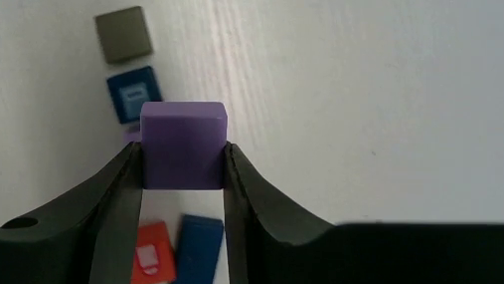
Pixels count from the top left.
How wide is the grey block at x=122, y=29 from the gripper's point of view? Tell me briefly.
About 28 millimeters.
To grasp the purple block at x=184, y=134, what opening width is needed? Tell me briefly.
The purple block at x=184, y=134: about 30 millimeters.
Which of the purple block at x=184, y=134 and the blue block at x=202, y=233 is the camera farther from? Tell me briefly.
the blue block
